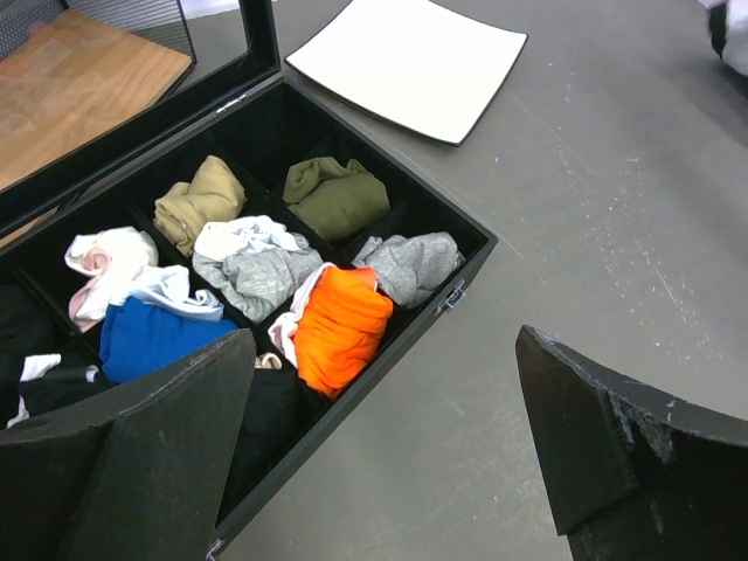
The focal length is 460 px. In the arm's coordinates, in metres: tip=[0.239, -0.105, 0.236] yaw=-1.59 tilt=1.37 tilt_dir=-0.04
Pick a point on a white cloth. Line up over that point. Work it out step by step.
White cloth: at (250, 234)
Spot straight below the gripper: (355, 447)
Error right in the picture: about -0.087 m
Error up in the picture: about 0.142 m
Picture right, in the arm's axes = (cos(yaw), sin(yaw)) = (cos(-1.59), sin(-1.59)) = (-0.019, -1.000)
Picture up, in the arm's axes = (-sin(yaw), cos(yaw)) = (1.000, -0.019)
Move = error right * picture right + error up * picture up = -0.087 * (-0.019, -1.000) + 0.142 * (1.000, -0.019) = (0.144, 0.084) m
New position = tip + move = (0.239, -0.105) + (0.144, 0.084) = (0.383, -0.021) m
Distance to move = sqrt(0.144^2 + 0.084^2) = 0.167 m
Already lined up (within 0.02 m)? 0.167 >= 0.02, so no
